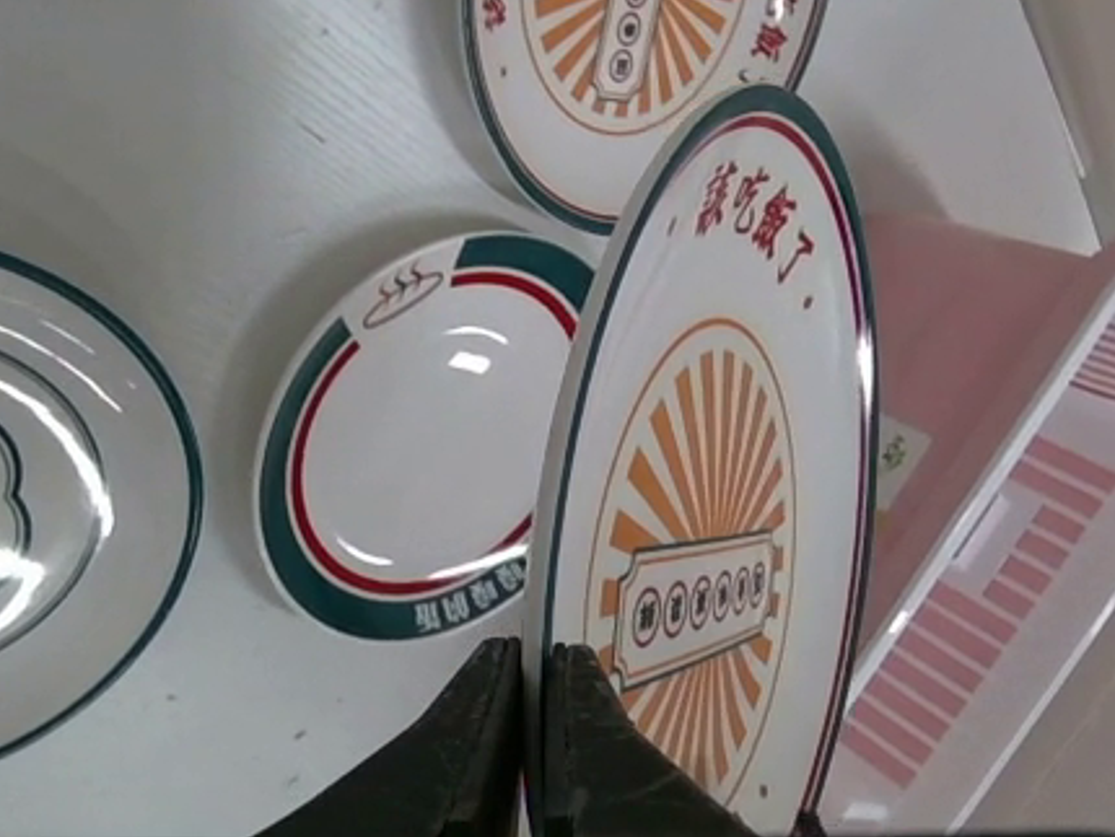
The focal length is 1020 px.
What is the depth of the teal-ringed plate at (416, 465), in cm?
41.1
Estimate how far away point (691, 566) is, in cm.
20.5
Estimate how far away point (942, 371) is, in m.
0.46
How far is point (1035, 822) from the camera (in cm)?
83.2
